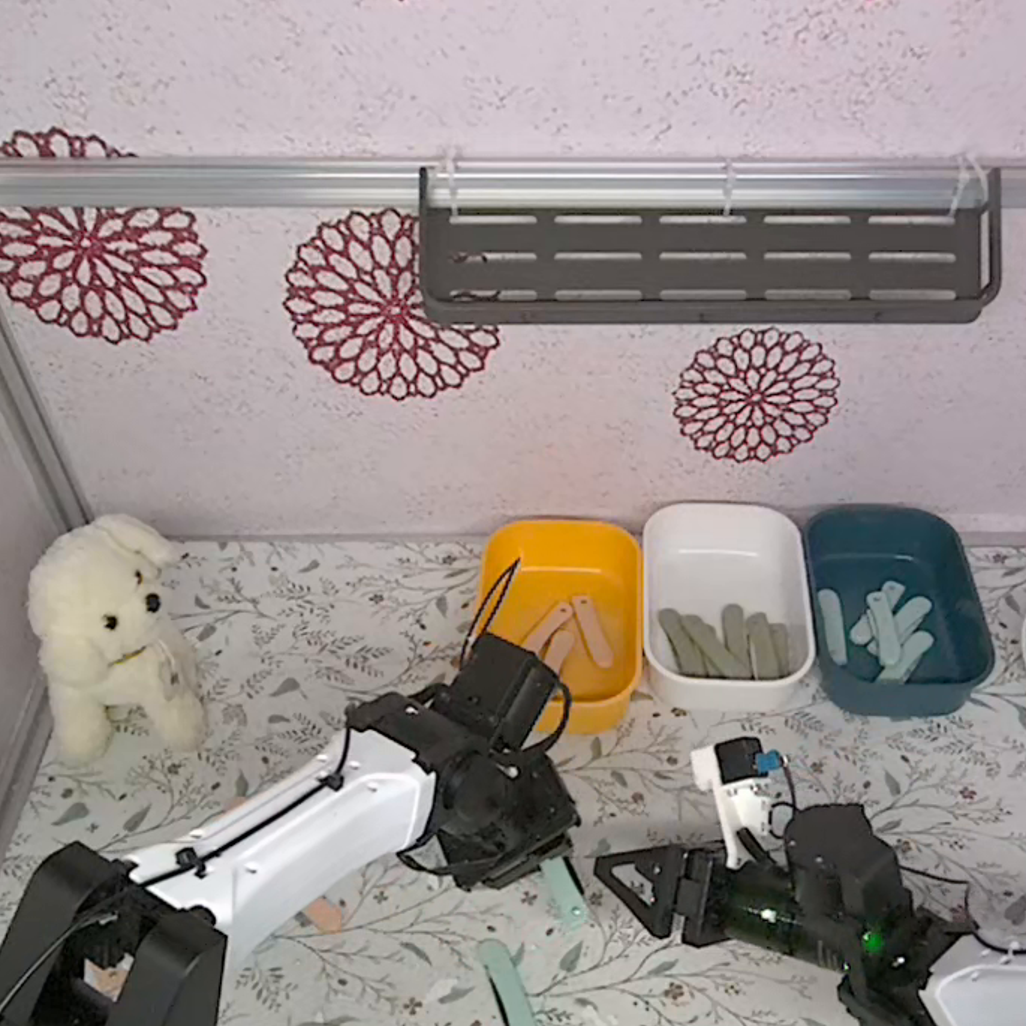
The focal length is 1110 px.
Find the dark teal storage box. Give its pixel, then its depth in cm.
(854, 551), 119.0 cm
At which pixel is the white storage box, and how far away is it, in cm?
(718, 598), 117.1 cm
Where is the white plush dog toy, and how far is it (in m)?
(113, 661), 0.965 m
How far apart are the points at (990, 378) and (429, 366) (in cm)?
56.6
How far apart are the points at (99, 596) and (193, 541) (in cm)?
32.4
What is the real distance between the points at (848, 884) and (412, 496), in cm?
72.0
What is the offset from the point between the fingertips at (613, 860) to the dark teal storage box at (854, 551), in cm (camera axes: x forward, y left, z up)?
33.4, -27.2, 26.6
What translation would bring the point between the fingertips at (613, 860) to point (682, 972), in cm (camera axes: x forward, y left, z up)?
7.1, -6.0, -10.7
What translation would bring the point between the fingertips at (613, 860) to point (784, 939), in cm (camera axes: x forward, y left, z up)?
-9.5, -11.2, -3.6
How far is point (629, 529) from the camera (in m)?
1.160
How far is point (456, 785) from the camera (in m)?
0.649
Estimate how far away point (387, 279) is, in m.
1.033
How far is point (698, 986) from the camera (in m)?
0.918
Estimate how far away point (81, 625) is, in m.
0.927
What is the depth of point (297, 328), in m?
1.074
